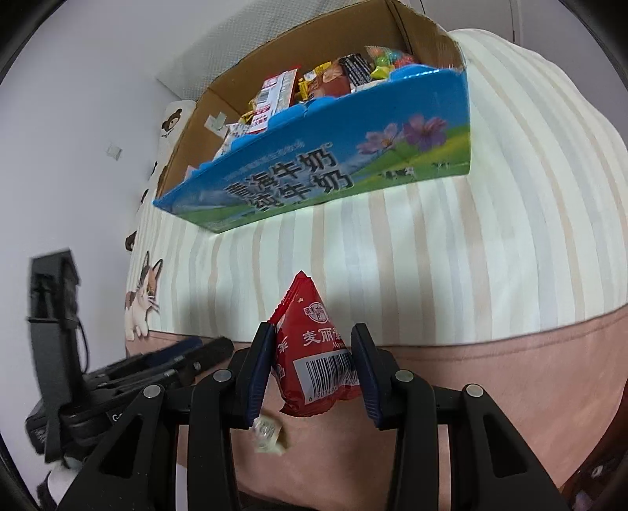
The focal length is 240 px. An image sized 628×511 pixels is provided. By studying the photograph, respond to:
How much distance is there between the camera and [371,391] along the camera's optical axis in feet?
0.249

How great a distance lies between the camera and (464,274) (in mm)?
166

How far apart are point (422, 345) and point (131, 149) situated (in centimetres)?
149.9

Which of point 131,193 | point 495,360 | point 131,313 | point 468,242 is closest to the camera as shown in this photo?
point 495,360

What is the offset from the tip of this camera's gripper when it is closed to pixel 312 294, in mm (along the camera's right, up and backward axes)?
(-1, 23, 11)

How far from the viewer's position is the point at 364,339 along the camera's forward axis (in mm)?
98

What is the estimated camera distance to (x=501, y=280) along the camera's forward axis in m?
0.146

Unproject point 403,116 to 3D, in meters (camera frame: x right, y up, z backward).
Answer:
(0.061, 0.100, -0.130)

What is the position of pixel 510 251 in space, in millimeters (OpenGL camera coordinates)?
(157, 12, -144)

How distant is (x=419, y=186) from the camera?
0.200 meters

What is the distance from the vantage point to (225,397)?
0.068m

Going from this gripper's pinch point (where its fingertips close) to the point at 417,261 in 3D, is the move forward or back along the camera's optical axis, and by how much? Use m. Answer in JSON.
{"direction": "forward", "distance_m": 0.062}

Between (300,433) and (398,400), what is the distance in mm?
201

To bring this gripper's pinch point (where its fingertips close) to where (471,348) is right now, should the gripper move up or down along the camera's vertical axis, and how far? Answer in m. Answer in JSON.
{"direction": "down", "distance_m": 0.027}

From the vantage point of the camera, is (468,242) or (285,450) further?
(285,450)

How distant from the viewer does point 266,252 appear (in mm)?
276

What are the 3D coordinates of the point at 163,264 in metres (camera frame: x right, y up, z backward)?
(-0.257, 0.003, -0.364)

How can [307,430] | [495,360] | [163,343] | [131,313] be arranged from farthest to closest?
[131,313] > [163,343] > [307,430] > [495,360]

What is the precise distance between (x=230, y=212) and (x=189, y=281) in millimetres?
135

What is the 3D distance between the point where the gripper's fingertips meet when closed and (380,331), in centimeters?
9.2

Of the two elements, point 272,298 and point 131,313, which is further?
point 131,313

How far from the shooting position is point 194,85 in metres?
1.214

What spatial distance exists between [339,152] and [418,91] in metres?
0.081

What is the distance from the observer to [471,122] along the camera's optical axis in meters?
0.172

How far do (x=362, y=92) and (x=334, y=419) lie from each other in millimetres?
268

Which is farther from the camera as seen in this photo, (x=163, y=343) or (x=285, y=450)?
(x=163, y=343)

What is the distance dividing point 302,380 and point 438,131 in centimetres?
17.8
